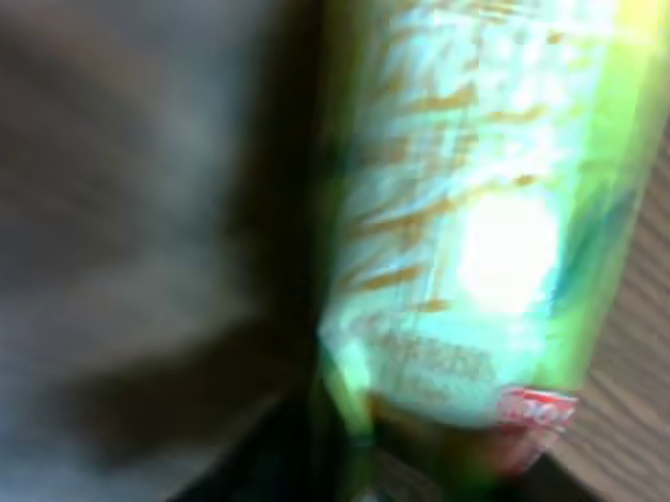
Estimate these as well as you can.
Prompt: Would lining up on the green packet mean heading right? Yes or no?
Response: yes

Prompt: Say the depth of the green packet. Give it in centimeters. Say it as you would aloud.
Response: seven centimetres

